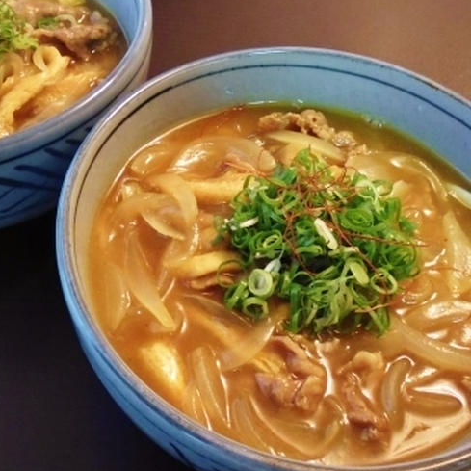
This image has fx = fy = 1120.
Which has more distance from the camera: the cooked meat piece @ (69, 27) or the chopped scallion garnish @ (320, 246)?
cooked meat piece
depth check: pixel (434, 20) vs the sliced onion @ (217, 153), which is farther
pixel (434, 20)
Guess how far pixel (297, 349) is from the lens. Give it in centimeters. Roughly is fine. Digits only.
40
